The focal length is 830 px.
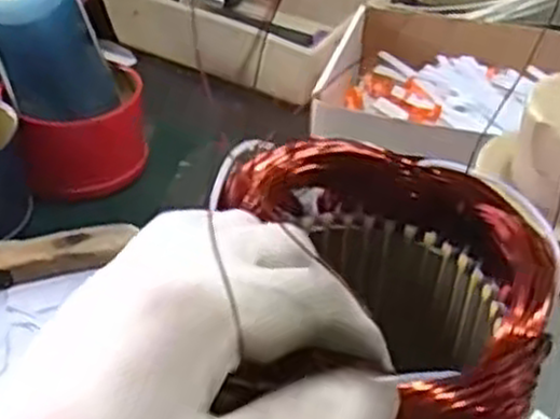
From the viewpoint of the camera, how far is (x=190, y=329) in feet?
0.733

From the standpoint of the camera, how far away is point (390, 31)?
0.708 meters

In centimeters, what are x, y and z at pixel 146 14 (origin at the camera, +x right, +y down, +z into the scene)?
(-12.5, -18.3, 77.3)

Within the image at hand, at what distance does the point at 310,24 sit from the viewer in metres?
0.810

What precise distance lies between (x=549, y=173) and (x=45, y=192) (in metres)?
0.335

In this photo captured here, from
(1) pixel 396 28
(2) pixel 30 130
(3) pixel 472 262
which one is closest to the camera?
(3) pixel 472 262

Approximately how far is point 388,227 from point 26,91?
14.01 inches

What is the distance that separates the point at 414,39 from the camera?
70.2cm

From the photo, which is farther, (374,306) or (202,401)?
(374,306)

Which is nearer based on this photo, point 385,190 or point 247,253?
point 247,253

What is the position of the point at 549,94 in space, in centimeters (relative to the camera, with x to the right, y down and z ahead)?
(14.1, -6.1, 43.8)

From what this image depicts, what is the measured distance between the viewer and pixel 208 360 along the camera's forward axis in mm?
226

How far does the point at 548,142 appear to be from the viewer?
42.5 centimetres

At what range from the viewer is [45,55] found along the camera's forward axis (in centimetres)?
62.3

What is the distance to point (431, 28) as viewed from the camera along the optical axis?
70.1cm

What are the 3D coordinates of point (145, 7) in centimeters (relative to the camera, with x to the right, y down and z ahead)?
(-12.6, -19.0, 77.1)

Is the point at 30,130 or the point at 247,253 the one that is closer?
the point at 247,253

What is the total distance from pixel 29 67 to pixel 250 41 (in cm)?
20.1

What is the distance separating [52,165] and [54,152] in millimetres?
10

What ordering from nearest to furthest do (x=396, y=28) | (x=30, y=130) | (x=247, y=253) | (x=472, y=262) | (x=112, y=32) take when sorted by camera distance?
(x=247, y=253) < (x=472, y=262) < (x=30, y=130) < (x=396, y=28) < (x=112, y=32)

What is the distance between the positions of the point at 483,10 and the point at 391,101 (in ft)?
0.857

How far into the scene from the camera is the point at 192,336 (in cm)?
22.3

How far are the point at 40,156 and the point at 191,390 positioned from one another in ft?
1.219
